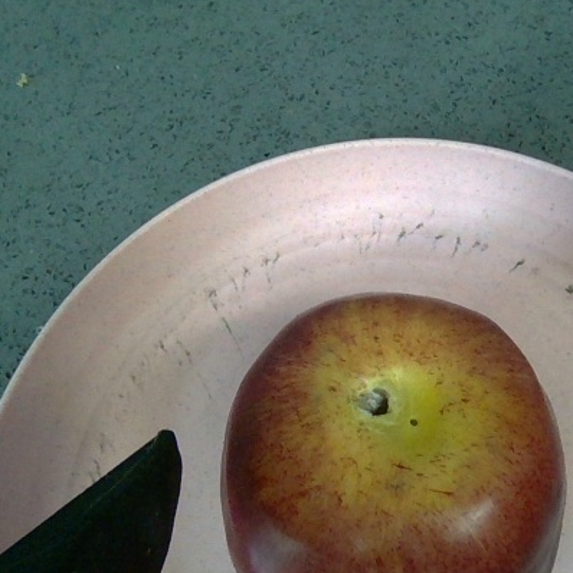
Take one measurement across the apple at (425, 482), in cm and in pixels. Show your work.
Physical size ≈ 6.4 cm
Endpoints: (222, 482), (565, 482)
Size in the image = 565 - 222 = 343 px
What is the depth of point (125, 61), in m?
0.27
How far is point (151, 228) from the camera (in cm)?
18.6
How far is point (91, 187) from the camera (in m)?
0.23
